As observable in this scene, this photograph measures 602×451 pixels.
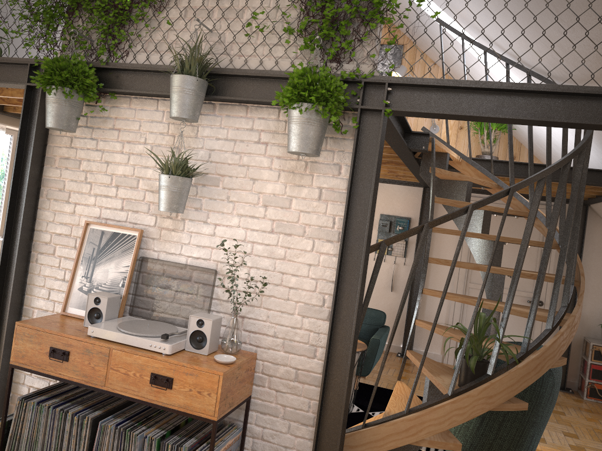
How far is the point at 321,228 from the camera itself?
2844mm

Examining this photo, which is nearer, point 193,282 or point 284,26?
point 284,26

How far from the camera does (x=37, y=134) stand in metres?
3.37

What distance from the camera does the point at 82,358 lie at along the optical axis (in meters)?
2.71

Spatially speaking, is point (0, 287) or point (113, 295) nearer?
point (113, 295)

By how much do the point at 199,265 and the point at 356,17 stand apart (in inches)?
65.2

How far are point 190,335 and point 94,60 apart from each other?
1868 millimetres

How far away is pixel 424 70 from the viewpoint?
24.2ft

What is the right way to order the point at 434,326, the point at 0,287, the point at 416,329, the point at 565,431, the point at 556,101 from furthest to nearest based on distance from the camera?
the point at 416,329, the point at 565,431, the point at 0,287, the point at 434,326, the point at 556,101

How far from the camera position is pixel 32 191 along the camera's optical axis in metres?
3.38

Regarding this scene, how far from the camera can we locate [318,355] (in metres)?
2.81

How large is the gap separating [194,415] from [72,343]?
780 millimetres

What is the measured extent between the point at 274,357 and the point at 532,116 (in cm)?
183

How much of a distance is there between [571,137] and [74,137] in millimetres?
4420

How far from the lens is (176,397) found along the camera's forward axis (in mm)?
2535

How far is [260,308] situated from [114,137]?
1422 mm

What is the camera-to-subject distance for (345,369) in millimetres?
2719

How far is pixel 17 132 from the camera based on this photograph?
19.2ft

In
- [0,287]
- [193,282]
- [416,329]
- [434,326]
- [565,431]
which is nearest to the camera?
[434,326]

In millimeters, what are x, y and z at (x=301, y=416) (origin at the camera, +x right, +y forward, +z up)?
(2, 2815, -1151)

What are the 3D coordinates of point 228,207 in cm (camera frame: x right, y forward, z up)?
(-42, 302, -2)

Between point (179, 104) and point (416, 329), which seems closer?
point (179, 104)

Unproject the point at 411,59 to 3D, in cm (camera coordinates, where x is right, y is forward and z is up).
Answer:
(158, 743, 206)
